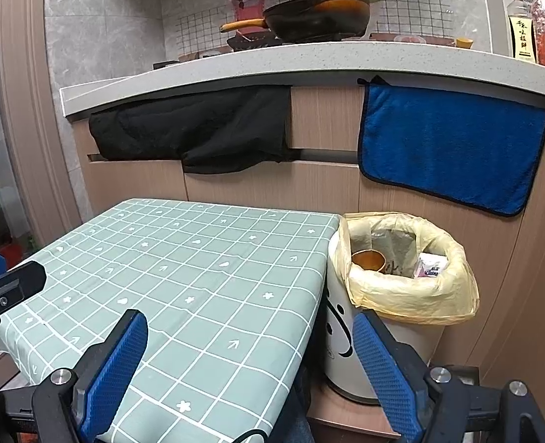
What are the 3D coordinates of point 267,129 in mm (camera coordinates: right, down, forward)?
(-9, -180, 577)

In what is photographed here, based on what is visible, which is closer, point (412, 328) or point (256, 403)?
point (256, 403)

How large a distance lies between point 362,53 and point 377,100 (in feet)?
0.29

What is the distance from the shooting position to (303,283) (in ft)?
1.39

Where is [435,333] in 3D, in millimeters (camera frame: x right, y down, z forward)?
(252, 167, 397)

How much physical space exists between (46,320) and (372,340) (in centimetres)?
45.1

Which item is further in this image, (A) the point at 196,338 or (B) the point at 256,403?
(A) the point at 196,338

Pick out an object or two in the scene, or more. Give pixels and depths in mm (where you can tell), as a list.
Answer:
- brown cup [368,261]
- small carton [430,266]: 447 mm

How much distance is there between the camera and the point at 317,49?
48.2cm

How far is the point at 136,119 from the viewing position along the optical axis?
0.72m

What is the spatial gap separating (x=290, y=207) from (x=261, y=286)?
28.1cm

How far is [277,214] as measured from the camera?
64.6 centimetres

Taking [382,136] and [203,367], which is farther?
[382,136]

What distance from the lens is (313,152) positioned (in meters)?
0.60

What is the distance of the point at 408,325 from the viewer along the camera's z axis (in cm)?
38.4

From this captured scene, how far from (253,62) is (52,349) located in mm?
589

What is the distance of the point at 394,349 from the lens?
88 millimetres

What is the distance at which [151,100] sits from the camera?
69.9 cm
